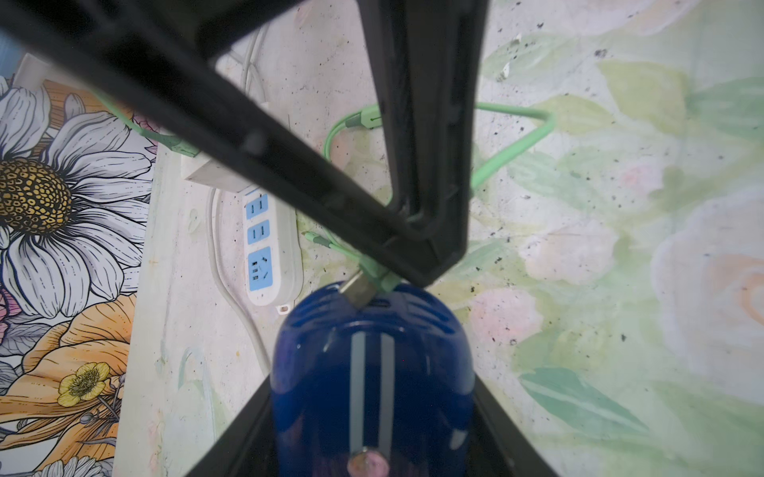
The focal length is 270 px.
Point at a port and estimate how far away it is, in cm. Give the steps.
Pixel: (258, 259)
Edge pixels: (258, 250), (261, 288)
Size in pixels = √((261 − 258)² + (288 − 250)²) = 38 px
True size ≈ 3.5 cm
Depth = focal length × true size ÷ size in pixels = 270 × 3.5 ÷ 38 = 24.9 cm
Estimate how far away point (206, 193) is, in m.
0.39
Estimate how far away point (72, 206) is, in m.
0.43
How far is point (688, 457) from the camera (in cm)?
12.3
